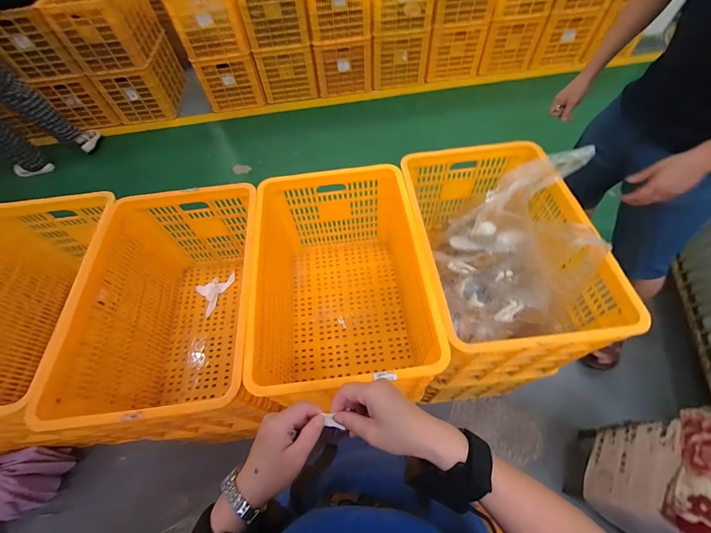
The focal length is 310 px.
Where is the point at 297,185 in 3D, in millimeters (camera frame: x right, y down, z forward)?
(-175, -247, 940)

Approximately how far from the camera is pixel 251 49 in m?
2.085

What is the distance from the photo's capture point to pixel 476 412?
3.968ft

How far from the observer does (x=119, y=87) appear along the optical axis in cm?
208.0

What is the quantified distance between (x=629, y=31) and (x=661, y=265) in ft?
2.252

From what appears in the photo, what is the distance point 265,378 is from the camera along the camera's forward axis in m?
0.661

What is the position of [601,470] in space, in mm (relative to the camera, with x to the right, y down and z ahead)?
(749, 620, 937)

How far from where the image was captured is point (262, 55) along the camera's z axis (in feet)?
6.987

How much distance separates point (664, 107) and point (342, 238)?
93.5 cm

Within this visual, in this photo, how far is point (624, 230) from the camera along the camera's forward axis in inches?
40.08

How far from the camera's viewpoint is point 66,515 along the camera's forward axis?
112.2 cm

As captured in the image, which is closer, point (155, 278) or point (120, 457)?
point (155, 278)

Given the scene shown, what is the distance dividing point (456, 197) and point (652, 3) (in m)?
0.656

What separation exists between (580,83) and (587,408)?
1.174m

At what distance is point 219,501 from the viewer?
325 mm

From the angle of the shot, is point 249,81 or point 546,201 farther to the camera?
point 249,81

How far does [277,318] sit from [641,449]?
3.490 feet

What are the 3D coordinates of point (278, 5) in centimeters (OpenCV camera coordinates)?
(-47.1, -161.4, 190.7)

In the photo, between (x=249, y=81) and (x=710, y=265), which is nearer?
(x=710, y=265)

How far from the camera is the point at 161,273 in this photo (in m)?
1.042

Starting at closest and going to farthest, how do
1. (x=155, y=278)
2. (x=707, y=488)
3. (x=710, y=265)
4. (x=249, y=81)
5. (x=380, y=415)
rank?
(x=380, y=415), (x=707, y=488), (x=155, y=278), (x=710, y=265), (x=249, y=81)

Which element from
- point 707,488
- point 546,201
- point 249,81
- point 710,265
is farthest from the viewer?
point 249,81

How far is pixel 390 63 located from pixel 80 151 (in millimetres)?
2206
